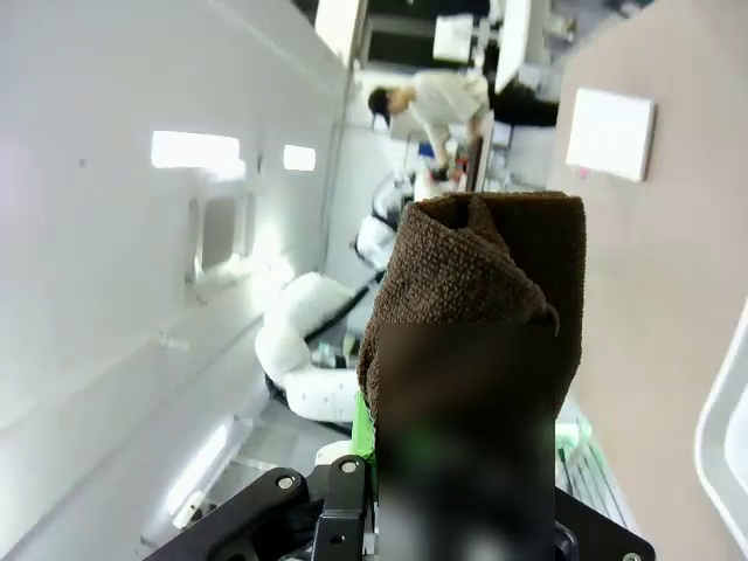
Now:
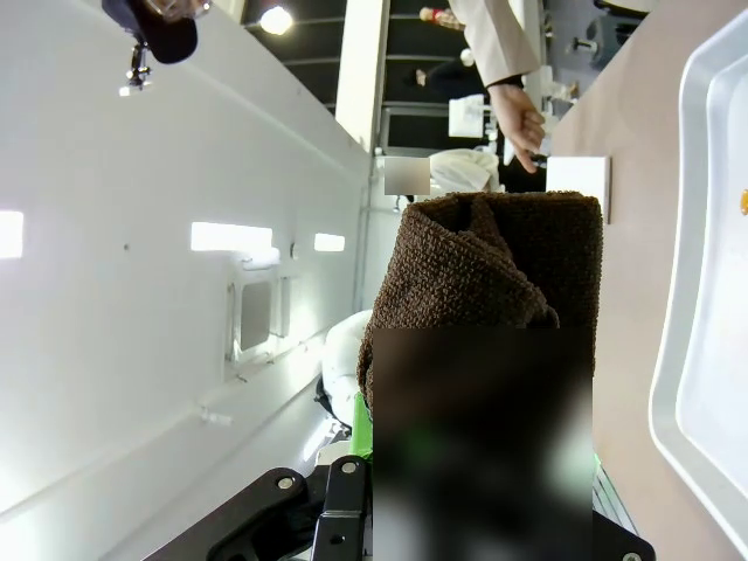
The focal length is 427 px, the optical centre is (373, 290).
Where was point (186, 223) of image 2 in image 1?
[147, 135]
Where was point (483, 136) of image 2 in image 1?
[469, 60]
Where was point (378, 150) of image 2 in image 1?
[356, 63]
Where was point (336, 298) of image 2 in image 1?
[303, 217]
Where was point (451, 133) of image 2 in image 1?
[436, 54]
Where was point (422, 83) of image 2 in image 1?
[410, 2]
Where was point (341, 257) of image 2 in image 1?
[311, 176]
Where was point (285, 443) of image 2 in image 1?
[247, 368]
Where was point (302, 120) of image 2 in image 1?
[278, 31]
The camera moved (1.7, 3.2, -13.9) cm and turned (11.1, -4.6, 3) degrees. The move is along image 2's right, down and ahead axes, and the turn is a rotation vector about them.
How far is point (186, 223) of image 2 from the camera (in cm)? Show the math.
In image 1: (147, 135)
Lens distortion: too large to triangulate
Depth by eye ≈ 243.4 cm
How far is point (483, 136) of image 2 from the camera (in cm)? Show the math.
In image 1: (469, 60)
Lens distortion: too large to triangulate
Depth by eye ≈ 483.3 cm
